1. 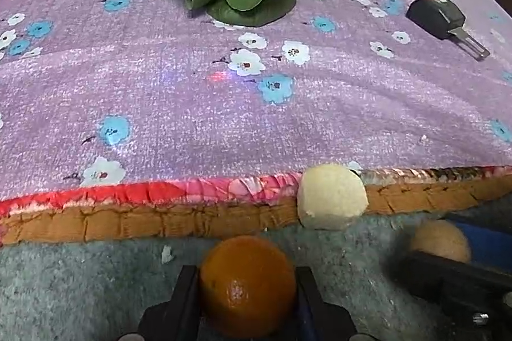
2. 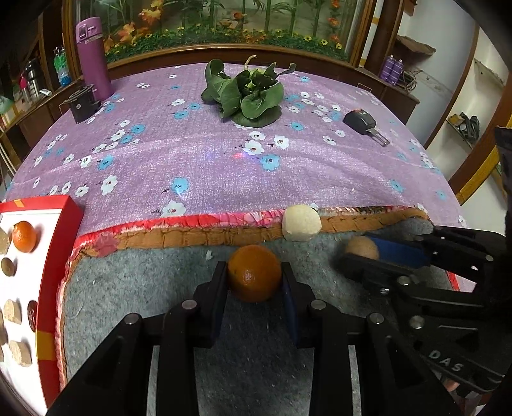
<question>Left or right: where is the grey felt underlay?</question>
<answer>left</answer>
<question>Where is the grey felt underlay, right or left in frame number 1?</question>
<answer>left</answer>
